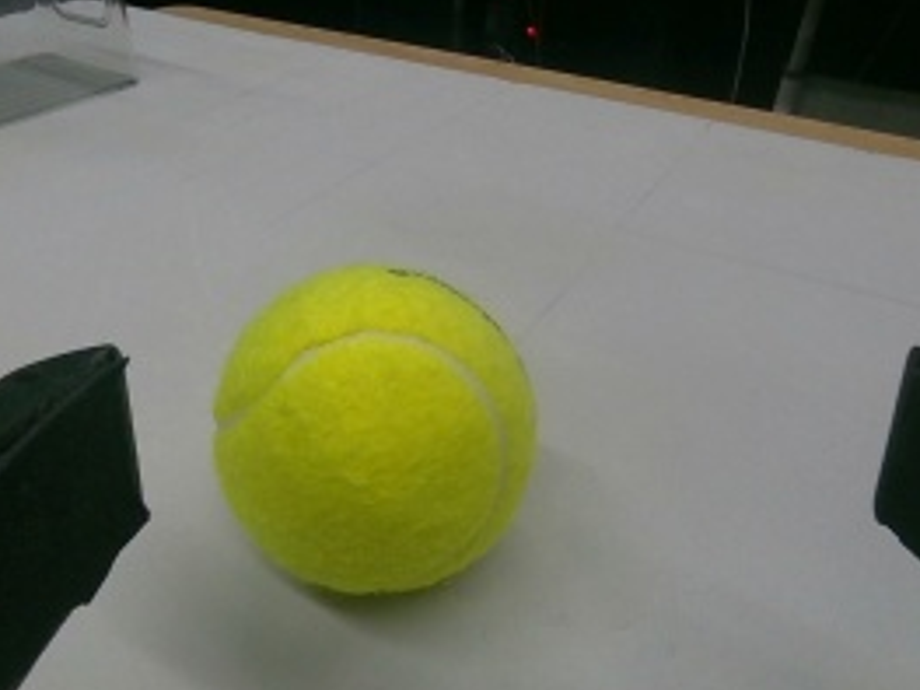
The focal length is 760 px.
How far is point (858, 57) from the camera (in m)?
1.40
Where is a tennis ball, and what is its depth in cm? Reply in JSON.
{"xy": [376, 411], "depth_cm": 12.7}
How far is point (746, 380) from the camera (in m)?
0.23
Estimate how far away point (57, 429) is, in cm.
7.2
